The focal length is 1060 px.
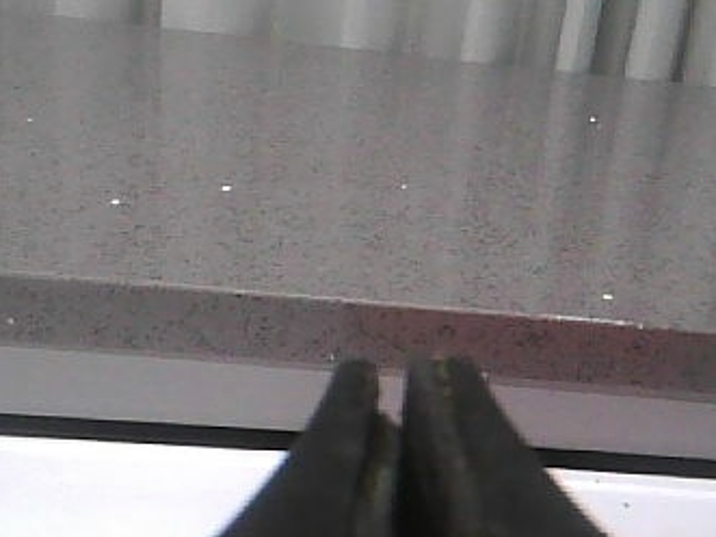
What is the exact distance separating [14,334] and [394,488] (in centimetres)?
50.9

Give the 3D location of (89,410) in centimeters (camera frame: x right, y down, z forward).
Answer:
(-14.8, 7.8, 60.4)

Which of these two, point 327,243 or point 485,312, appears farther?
point 327,243

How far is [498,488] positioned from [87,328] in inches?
20.16

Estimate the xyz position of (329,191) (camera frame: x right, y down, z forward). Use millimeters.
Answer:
(-19, -53, 734)

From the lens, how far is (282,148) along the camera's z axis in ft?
2.67

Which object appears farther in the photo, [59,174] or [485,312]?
[59,174]

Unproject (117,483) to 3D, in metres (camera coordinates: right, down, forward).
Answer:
(-0.124, 0.111, 0.568)

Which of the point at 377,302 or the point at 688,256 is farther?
the point at 688,256

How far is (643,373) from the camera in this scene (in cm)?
59.1

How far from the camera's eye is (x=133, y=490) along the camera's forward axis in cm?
56.6

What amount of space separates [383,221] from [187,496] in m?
0.22

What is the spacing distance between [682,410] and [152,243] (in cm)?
31.7

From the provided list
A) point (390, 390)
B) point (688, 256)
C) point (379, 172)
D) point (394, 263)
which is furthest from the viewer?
point (379, 172)

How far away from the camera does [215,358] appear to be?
588 mm

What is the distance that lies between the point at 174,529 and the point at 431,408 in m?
0.46

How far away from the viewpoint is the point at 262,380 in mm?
595

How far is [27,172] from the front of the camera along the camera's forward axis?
0.71m

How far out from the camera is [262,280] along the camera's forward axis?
0.58 meters

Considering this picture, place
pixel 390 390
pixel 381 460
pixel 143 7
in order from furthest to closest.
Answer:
pixel 143 7 > pixel 390 390 > pixel 381 460

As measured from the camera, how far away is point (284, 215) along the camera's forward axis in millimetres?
681

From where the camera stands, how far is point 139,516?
546mm

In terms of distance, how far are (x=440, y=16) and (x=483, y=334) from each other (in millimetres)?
698
